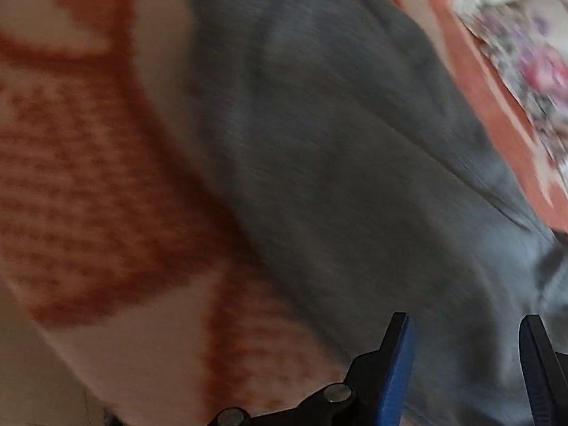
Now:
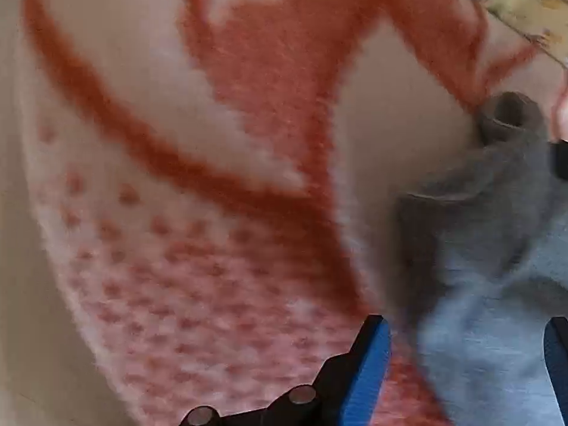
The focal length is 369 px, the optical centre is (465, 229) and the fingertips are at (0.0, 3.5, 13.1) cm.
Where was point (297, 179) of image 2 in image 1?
[104, 41]
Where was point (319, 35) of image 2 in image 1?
out of view
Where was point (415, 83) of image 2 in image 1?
out of view
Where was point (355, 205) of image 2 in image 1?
[148, 51]
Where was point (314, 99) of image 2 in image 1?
out of view
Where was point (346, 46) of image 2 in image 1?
out of view
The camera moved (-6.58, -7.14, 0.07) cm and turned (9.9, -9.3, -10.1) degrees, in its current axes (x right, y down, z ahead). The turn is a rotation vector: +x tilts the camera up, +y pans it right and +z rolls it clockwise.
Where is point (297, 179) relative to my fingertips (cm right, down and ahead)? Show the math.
Same point in image 1: (104, 41)
Lens distortion: too large to triangulate
Depth by eye ≈ 12.0 cm
Right of the camera ≈ -5.9 cm
Down from the camera ≈ -1.8 cm
From the fingertips = (right, down, depth) - fingertips = (-5.9, -1.8, 12.0) - (0.0, 3.5, 13.1) = (-5.9, -5.3, -1.1) cm
Between the fingers? no
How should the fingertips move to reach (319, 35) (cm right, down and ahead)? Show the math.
Same point in image 1: out of view, so can't triangulate
Depth by eye ≈ 13.2 cm
Right of the camera ≈ -6.2 cm
Down from the camera ≈ -8.2 cm
From the fingertips = (right, down, depth) - fingertips = (-6.2, -8.2, 13.2) - (0.0, 3.5, 13.1) = (-6.2, -11.7, 0.1) cm
Between the fingers? no
